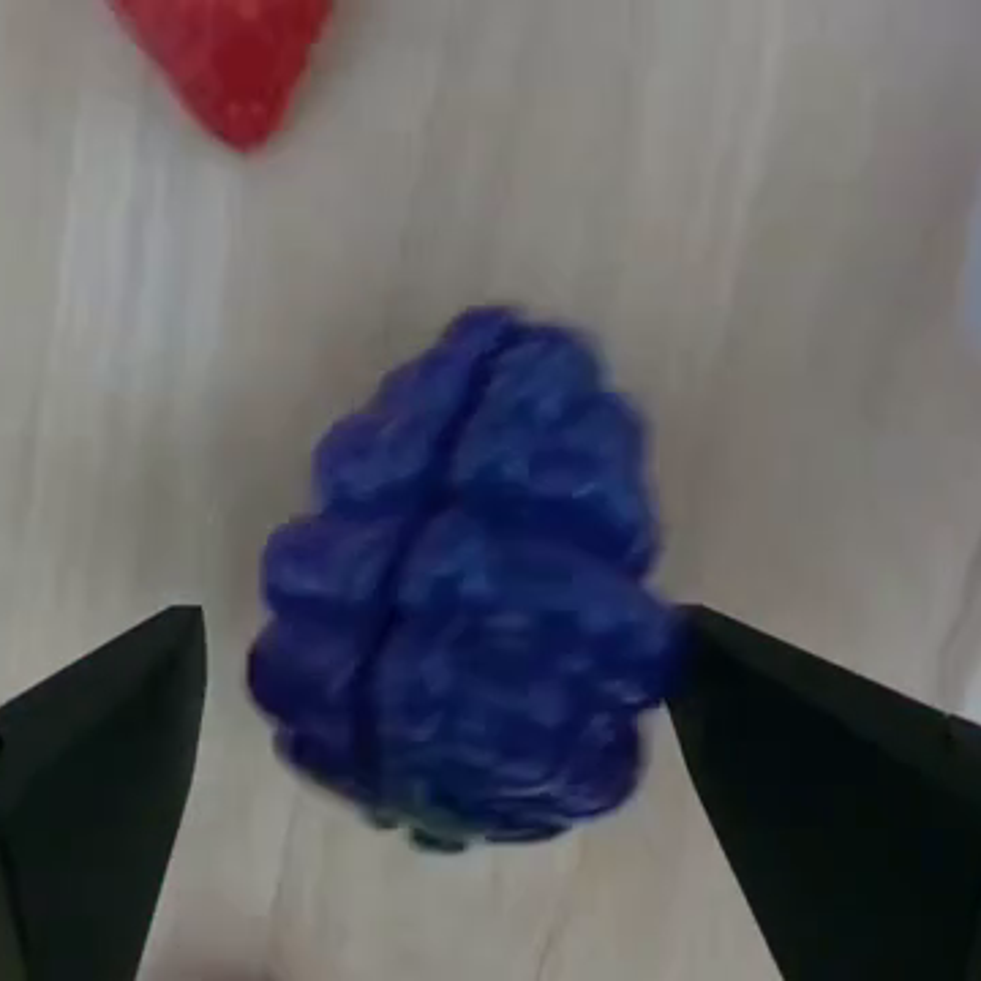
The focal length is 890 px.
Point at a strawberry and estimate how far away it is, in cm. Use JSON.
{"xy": [230, 44], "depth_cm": 9.6}
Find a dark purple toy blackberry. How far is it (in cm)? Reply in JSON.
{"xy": [467, 644], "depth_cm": 9.0}
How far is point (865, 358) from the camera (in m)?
0.12
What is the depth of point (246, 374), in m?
0.12
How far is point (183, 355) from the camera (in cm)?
12.3
